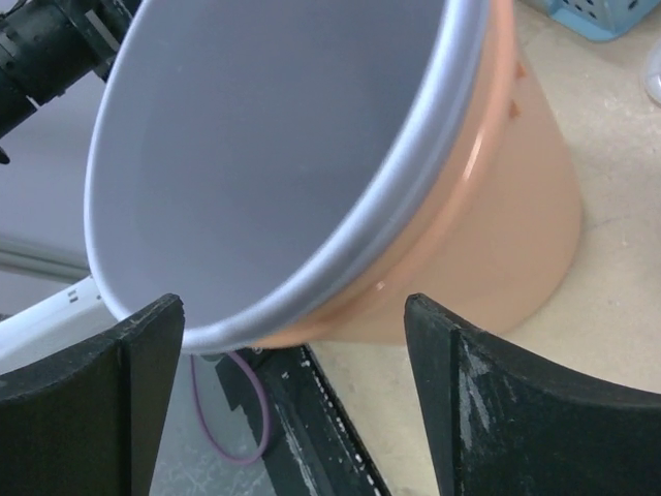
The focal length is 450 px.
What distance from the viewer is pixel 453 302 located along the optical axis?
0.230 m

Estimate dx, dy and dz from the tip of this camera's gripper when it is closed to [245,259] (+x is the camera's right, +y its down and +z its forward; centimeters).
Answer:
(-3.9, -1.1, 11.9)

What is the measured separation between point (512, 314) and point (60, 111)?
622mm

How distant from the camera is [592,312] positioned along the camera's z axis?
1.091 feet

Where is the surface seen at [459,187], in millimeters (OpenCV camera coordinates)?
(43, -20, 154)

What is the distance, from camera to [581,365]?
0.328 meters

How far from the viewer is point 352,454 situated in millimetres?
419

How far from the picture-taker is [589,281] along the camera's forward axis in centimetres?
33.9

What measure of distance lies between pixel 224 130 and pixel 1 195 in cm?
52.3

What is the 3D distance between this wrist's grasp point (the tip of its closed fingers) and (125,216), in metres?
0.160

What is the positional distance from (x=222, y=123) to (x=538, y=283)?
24.2 centimetres

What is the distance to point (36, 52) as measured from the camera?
11.45 inches

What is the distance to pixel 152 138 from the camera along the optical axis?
0.289 metres

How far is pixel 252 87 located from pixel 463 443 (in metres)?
0.285

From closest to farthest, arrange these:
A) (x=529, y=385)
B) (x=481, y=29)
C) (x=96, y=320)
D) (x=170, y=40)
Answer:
(x=529, y=385)
(x=481, y=29)
(x=170, y=40)
(x=96, y=320)

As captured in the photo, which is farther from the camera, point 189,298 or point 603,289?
point 603,289

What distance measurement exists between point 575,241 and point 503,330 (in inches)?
3.22

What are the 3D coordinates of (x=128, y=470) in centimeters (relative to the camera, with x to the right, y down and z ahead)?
(-4.6, 5.0, 9.7)

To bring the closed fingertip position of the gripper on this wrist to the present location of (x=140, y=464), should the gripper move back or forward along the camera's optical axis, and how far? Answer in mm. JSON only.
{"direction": "back", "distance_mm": 44}

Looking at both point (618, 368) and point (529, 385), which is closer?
point (529, 385)

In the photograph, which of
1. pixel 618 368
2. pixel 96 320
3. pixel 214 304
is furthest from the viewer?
pixel 96 320

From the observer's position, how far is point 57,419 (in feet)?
0.222

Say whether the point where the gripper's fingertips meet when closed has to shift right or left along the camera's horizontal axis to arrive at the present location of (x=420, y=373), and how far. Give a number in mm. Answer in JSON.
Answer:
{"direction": "right", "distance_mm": 39}

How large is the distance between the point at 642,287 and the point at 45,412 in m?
0.360

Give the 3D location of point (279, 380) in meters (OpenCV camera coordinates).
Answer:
(-0.058, 0.148, 0.494)

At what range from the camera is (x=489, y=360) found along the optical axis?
9.0 centimetres

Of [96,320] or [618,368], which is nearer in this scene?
[618,368]
